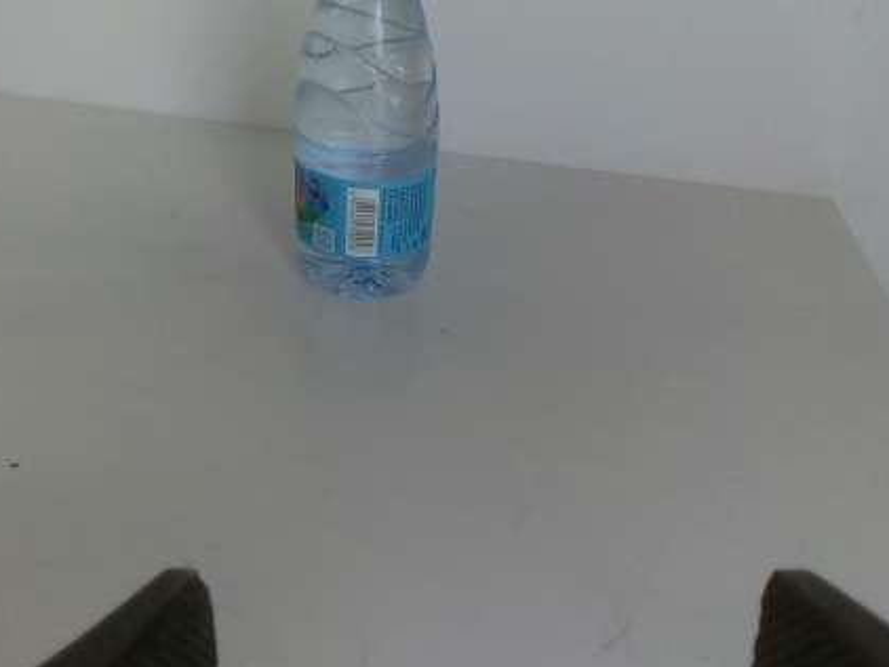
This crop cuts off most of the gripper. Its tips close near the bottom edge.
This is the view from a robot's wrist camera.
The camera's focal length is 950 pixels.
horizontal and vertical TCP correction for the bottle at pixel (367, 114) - 37 mm left and 40 mm up.
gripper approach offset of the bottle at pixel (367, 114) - 311 mm.
